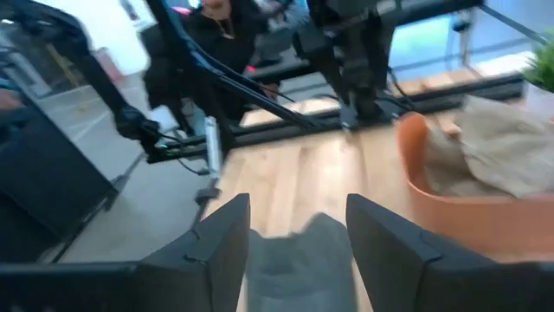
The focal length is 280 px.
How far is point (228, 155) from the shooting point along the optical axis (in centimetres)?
74.6

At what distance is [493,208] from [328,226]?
0.205 m

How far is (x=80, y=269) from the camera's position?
1.35 inches

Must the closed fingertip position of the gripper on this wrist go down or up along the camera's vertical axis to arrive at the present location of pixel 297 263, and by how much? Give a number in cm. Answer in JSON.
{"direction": "down", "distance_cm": 12.6}

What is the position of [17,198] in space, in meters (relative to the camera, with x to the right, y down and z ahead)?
(-1.653, 0.261, 1.792)

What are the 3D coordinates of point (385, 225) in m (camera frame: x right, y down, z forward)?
(0.031, 0.019, 0.077)

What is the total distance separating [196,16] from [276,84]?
561 mm

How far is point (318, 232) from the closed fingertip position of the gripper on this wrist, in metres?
0.327

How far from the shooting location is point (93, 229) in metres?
2.150

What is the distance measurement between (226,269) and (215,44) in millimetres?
1294

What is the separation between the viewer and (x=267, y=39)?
0.267 metres

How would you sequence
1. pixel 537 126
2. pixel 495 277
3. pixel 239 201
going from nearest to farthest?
pixel 495 277 → pixel 239 201 → pixel 537 126

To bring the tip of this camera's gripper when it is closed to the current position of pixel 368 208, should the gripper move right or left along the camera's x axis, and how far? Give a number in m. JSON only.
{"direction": "right", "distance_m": 0.020}

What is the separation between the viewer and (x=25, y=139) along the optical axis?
1.860m

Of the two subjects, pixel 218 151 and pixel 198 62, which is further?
pixel 218 151

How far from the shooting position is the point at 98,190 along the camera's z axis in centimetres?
229.9

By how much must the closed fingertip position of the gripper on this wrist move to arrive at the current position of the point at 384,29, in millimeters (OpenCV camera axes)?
(98, -145, 163)

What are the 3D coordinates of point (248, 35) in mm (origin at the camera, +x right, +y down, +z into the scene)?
(-115, -557, 1268)

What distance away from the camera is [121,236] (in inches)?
77.70

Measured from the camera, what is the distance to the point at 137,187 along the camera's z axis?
2.433m

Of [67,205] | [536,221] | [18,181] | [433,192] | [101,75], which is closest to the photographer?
[536,221]

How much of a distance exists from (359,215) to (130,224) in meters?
2.283

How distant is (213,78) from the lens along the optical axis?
2.102 ft

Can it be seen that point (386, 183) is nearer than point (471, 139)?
No

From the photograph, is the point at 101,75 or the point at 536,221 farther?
the point at 101,75

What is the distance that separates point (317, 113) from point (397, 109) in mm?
192

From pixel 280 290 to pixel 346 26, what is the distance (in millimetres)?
319
